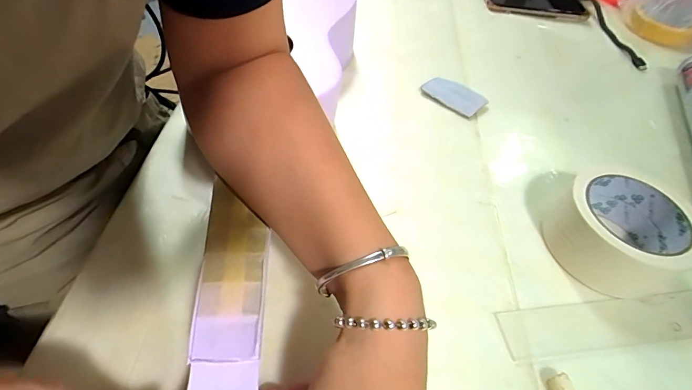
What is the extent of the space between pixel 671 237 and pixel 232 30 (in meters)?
0.36

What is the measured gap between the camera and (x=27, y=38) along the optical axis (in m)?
0.14

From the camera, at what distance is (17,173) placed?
0.22 meters

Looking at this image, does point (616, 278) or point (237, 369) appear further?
point (616, 278)

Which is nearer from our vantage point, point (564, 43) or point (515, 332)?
point (515, 332)

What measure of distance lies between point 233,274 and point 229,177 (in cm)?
6.2

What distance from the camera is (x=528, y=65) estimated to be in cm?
51.4

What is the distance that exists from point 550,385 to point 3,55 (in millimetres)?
325

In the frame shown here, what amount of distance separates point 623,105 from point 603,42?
0.13m

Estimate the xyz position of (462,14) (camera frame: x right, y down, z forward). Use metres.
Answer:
(0.182, -0.282, 0.613)

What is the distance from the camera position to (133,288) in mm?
281

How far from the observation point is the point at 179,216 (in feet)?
1.05

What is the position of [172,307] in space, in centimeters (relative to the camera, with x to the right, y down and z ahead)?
(-12.2, 7.9, 27.1)

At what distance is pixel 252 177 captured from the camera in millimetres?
232

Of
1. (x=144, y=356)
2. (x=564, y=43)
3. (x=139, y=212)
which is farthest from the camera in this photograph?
(x=564, y=43)

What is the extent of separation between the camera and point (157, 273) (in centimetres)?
28.8

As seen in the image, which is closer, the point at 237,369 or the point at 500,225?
the point at 237,369

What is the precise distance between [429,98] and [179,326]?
1.128 ft

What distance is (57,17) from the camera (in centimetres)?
14.1

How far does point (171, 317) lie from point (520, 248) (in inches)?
10.86

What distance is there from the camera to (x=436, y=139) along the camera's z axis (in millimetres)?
431

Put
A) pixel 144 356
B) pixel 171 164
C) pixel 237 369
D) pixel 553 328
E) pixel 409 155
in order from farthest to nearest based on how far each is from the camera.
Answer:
1. pixel 409 155
2. pixel 171 164
3. pixel 553 328
4. pixel 144 356
5. pixel 237 369

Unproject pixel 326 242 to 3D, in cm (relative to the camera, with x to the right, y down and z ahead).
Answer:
(-1.0, 2.4, 20.1)
